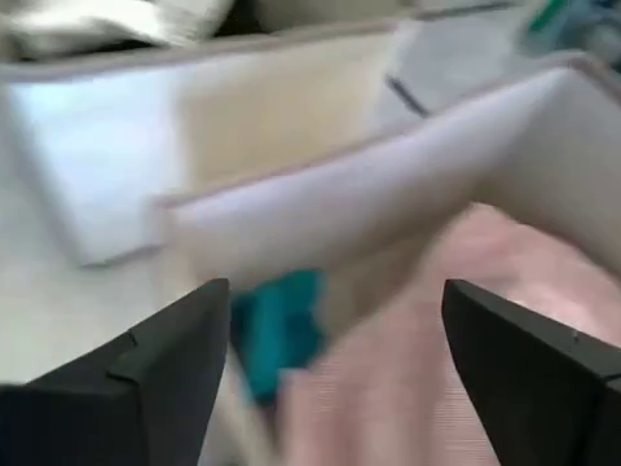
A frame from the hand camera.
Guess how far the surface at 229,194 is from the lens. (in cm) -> Around 18.9cm.
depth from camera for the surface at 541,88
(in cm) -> About 27.9cm.
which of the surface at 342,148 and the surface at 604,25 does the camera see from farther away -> The surface at 604,25 is the more distant one.
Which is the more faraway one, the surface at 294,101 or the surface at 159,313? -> Looks like the surface at 294,101.
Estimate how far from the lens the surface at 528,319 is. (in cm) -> About 8.2cm from the camera.
